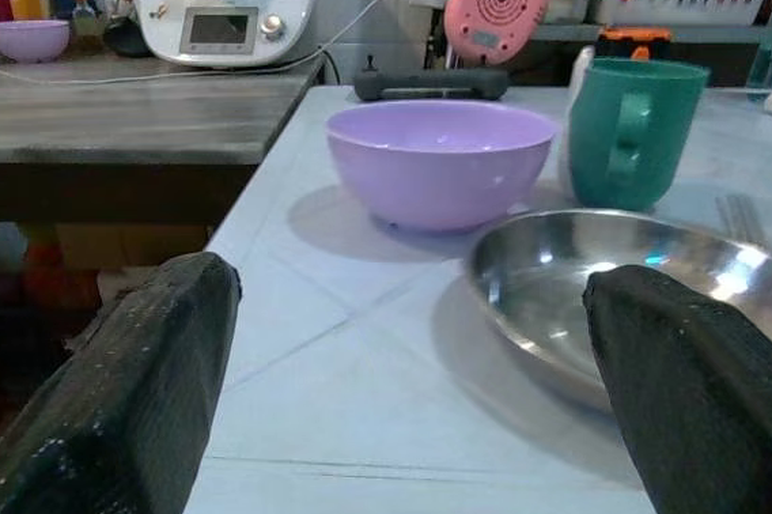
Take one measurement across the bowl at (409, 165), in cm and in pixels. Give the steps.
Actual size ~ 12.0 cm
Endpoints: (336, 165), (542, 165)
Apparent size = 542 - 336 = 206 px
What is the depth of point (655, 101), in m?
0.33
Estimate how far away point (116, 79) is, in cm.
81.3
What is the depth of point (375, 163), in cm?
30.9
